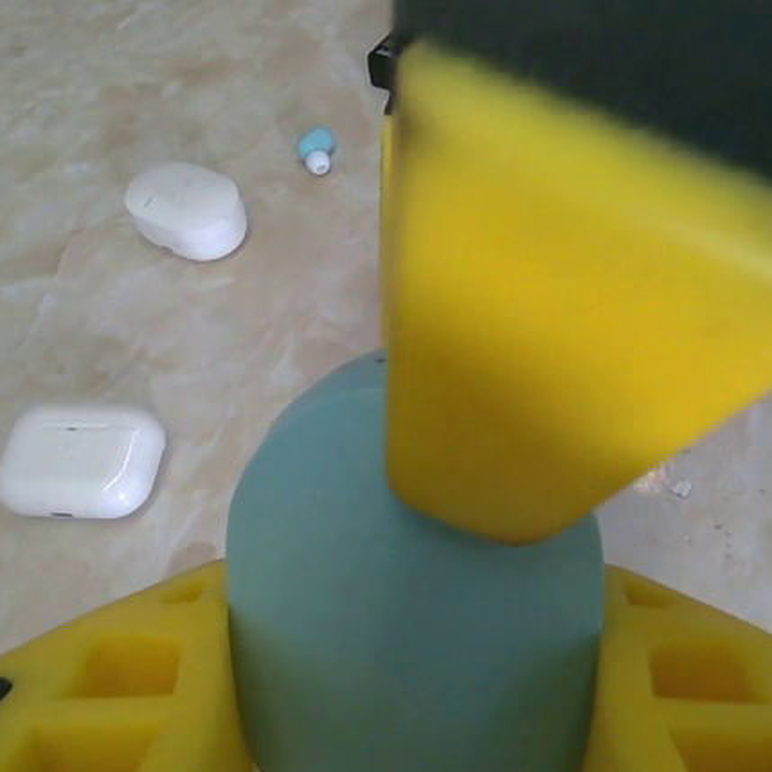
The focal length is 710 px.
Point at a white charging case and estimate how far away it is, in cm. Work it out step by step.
Pixel: (76, 461)
Opposite edges: (0, 461), (159, 461)
Apparent size = 159 - 0 = 159 px
Real size ≈ 5.8 cm
Distance = focal length · real size / apparent size = 710 · 5.8 / 159 = 25.9 cm
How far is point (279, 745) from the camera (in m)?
0.069
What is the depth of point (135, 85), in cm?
43.2
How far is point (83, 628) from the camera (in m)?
0.070
